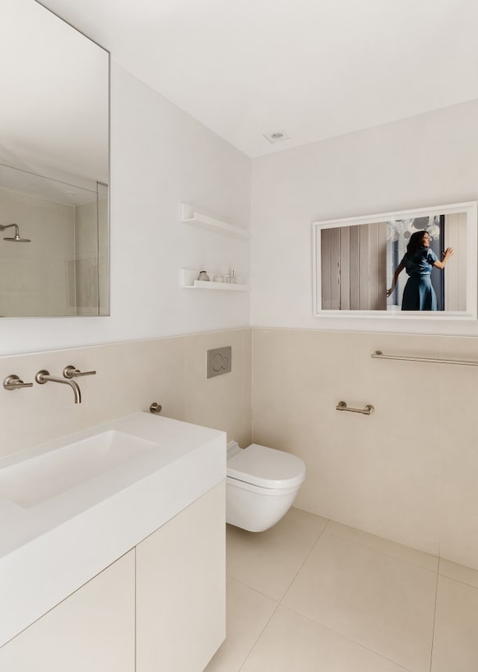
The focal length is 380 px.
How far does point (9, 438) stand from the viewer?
3.92 ft

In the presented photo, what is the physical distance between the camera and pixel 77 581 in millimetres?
812

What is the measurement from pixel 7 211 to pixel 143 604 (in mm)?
1184

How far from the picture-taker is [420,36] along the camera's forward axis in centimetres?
139

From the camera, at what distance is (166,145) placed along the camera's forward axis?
1784 mm

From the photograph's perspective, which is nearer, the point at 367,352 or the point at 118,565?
the point at 118,565

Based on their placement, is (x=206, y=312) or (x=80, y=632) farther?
(x=206, y=312)

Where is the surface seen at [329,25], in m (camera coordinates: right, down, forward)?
(0.32, -1.10, 1.33)

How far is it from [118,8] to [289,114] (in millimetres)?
952

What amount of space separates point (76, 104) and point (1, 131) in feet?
1.09

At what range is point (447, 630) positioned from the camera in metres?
1.57

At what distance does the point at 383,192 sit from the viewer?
205cm

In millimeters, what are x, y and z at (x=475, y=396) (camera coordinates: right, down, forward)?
(1148, 293, 1856)

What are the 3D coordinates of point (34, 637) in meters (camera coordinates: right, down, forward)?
(-0.39, 0.58, 0.73)

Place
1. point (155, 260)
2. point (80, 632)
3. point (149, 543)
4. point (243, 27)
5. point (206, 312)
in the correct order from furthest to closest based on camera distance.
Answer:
point (206, 312)
point (155, 260)
point (243, 27)
point (149, 543)
point (80, 632)

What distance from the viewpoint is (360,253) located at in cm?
209

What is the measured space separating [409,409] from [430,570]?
78 centimetres

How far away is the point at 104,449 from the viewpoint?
4.53 feet

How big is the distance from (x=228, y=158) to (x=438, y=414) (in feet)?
6.07

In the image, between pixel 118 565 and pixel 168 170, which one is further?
pixel 168 170

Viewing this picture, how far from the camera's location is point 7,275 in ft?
3.76

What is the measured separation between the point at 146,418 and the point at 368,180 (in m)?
1.72

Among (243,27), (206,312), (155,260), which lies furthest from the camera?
(206,312)
